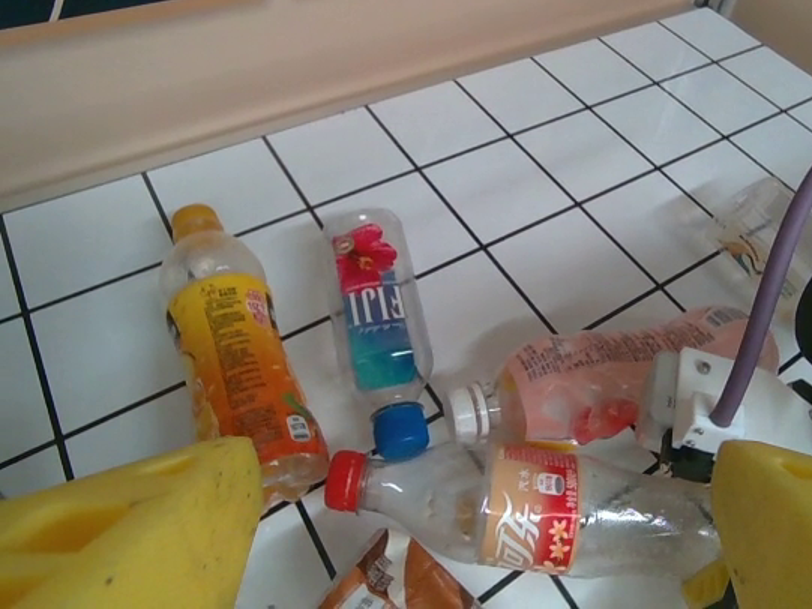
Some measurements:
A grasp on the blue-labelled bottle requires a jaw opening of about two inches.
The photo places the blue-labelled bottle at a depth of fourteen inches.
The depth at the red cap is twelve inches.
